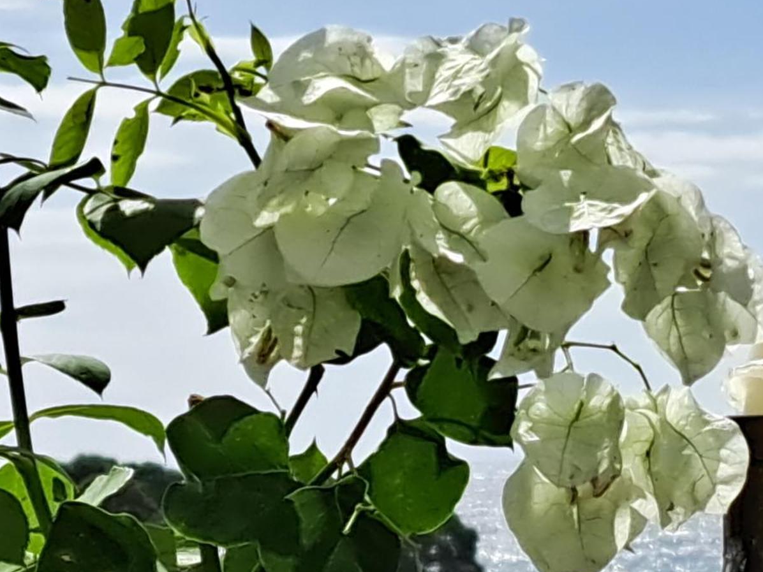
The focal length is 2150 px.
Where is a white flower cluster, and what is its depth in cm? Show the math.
Location: (497, 266)
Endpoints: (267, 83), (742, 460)
Size in the image = √((742 − 267)² + (460 − 83)²) = 606 px
True size ≈ 21.1 cm
Depth = focal length × true size / size in the image = 2150 × 21.1 / 606 = 74.9 cm
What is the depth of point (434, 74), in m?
0.758
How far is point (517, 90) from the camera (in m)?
0.772
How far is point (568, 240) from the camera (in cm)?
72.2
